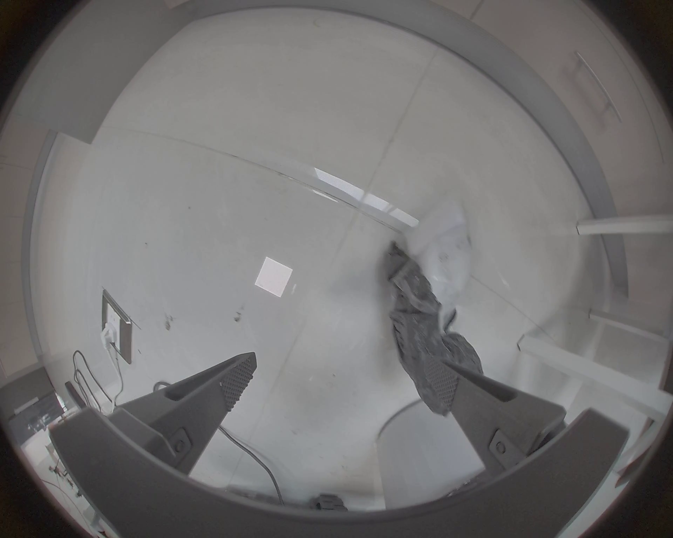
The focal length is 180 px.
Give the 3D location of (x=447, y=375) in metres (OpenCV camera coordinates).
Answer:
(0.052, 0.050, 0.069)

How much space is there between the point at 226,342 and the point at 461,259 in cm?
28.7

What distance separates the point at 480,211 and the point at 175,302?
1.494ft

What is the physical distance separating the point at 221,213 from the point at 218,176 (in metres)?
0.053

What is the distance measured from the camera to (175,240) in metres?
0.199

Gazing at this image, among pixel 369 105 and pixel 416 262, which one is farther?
pixel 369 105

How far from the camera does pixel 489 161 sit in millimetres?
206

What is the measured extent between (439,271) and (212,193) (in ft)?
0.892

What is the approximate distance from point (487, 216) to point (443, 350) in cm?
21.4

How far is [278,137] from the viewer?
0.195m

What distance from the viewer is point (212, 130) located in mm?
189

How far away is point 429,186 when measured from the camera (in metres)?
0.206

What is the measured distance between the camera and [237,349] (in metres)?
0.213

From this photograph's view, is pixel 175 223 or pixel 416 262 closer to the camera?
pixel 416 262

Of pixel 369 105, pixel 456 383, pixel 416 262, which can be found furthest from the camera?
pixel 369 105

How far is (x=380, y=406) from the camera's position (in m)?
0.226

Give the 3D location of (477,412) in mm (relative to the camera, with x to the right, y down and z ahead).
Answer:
(53, 54, 46)

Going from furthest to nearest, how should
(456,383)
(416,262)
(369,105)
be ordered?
(369,105), (416,262), (456,383)

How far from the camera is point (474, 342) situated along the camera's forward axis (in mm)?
225

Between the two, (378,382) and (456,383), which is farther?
(378,382)

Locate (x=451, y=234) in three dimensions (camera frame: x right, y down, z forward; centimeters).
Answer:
(9.5, -2.8, 13.3)

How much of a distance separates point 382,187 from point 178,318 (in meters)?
0.333

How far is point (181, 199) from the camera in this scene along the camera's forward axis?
0.641 ft
